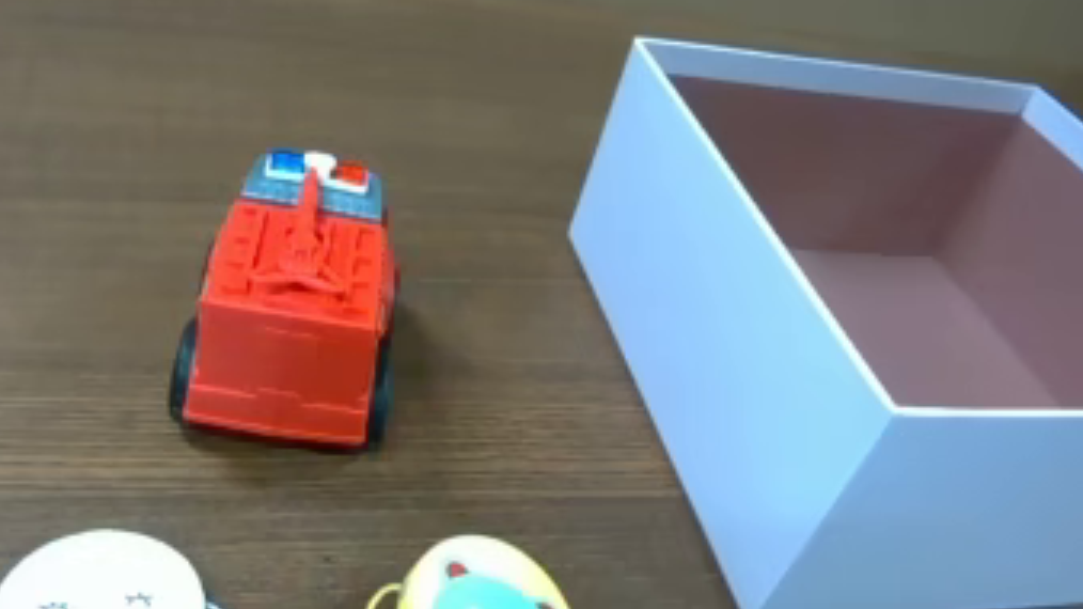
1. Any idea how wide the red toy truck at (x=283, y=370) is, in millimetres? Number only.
50
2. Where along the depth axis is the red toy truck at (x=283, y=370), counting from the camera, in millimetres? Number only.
280
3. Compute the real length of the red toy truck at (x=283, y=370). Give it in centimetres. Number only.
8.2
